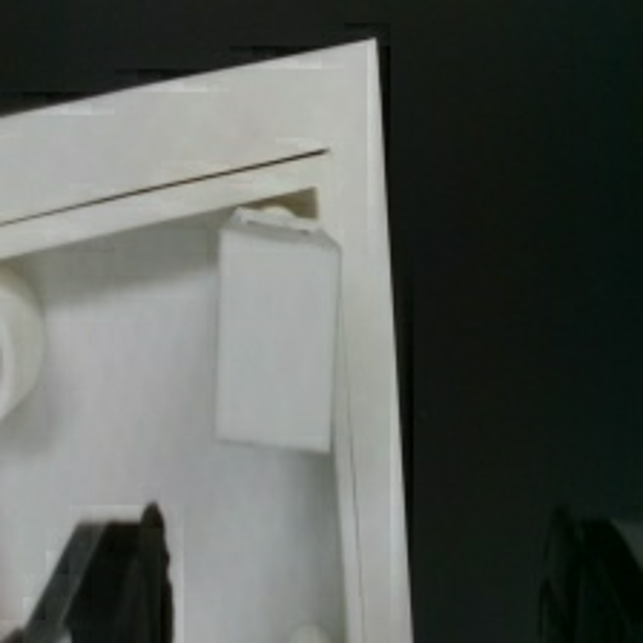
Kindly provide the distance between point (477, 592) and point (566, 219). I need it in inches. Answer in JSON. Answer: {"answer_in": 4.5}
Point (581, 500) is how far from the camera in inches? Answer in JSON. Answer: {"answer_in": 9.3}
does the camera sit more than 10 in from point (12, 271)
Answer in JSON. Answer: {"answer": false}
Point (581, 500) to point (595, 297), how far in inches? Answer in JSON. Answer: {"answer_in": 2.4}
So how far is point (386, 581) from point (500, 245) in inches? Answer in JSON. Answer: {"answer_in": 4.1}
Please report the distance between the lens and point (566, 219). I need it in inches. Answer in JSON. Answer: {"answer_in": 8.6}
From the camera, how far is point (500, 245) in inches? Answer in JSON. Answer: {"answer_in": 8.6}
